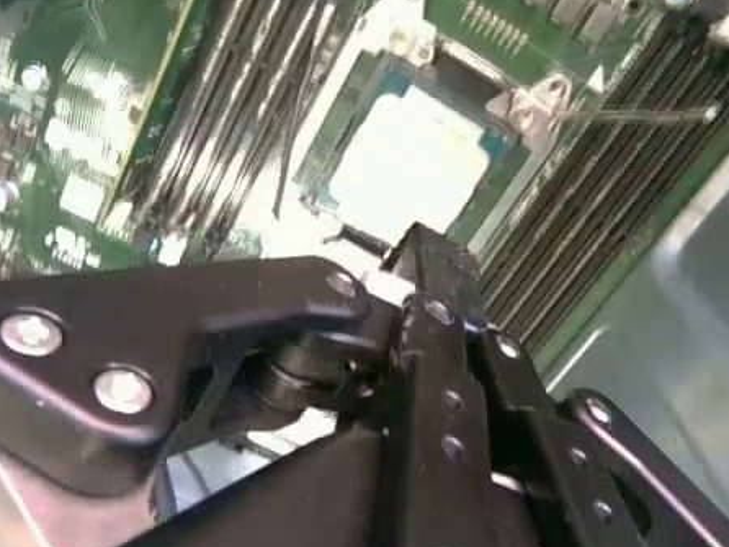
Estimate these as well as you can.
Seen from the camera, of the spot at pixel <187, 155> and the spot at pixel <479, 523> the further one is the spot at pixel <187, 155>.
Comparing how far the spot at pixel <597, 397> and the spot at pixel <69, 487> are from the camera, the nearer is the spot at pixel <69, 487>.
From the viewpoint of this photo, the spot at pixel <97, 57> is 215 mm away.
distance from the spot at pixel <187, 155> to the spot at pixel <479, 523> is roughly 182 mm
The direct distance between the spot at pixel <597, 397> and the spot at pixel <97, 57> works out to 186 mm.
The distance from the spot at pixel <146, 0> to the spot at pixel <198, 240> is 79 mm.
